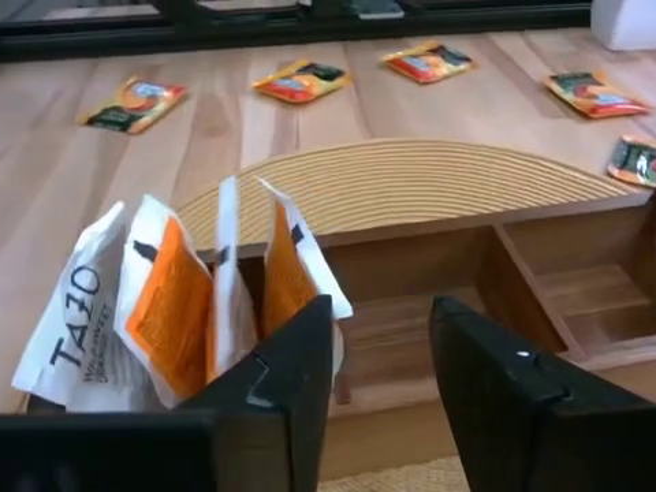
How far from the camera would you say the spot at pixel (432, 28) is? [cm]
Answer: Around 48.7 centimetres.
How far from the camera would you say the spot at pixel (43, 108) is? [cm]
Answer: Around 39.8 centimetres.
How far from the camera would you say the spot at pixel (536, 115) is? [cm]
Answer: Around 35.2 centimetres.
